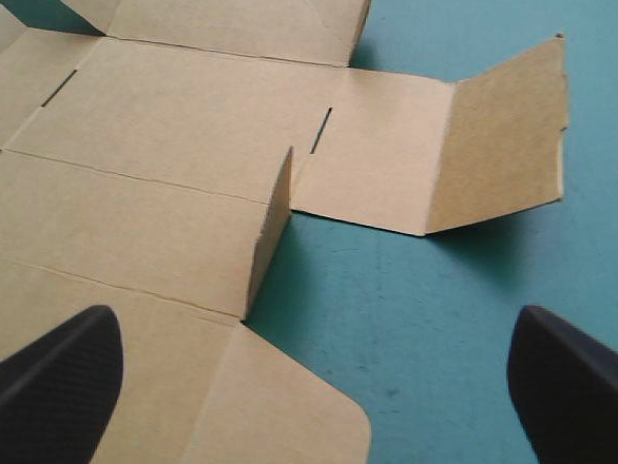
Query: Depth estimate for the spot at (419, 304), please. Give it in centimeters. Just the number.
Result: 34.9
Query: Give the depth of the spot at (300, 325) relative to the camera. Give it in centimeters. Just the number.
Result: 34.6
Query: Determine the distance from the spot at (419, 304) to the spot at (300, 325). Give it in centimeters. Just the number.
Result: 8.0
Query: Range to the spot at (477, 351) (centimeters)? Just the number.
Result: 32.8
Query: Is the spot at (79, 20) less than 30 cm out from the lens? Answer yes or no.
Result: No.
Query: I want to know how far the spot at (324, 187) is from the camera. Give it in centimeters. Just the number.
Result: 41.4
